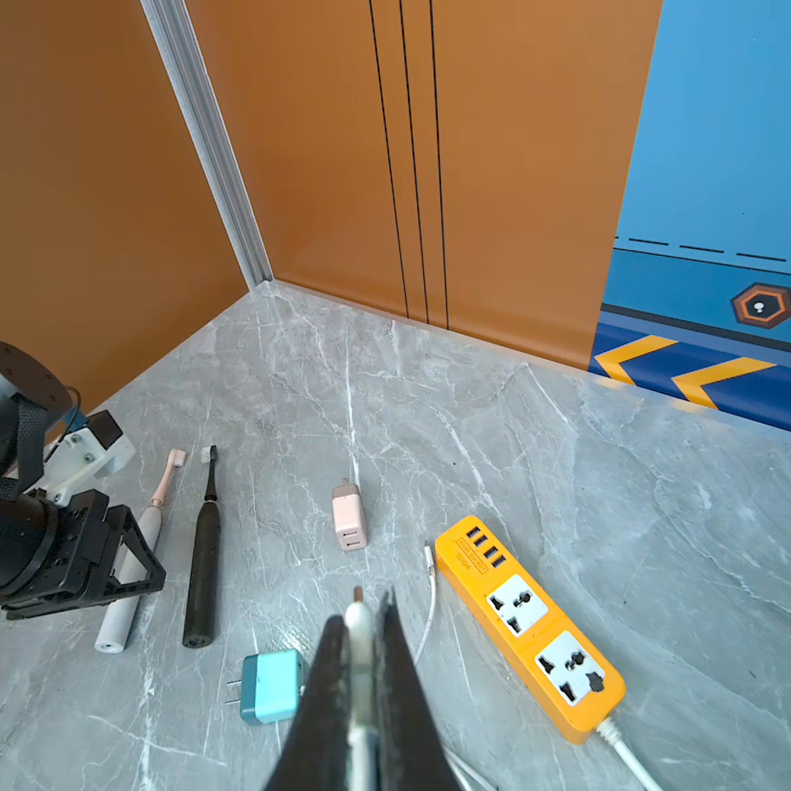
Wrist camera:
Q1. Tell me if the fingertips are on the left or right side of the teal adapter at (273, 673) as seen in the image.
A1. right

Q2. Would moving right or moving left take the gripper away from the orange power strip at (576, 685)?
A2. left

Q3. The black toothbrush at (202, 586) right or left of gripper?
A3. left

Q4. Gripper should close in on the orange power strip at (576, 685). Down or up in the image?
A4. down

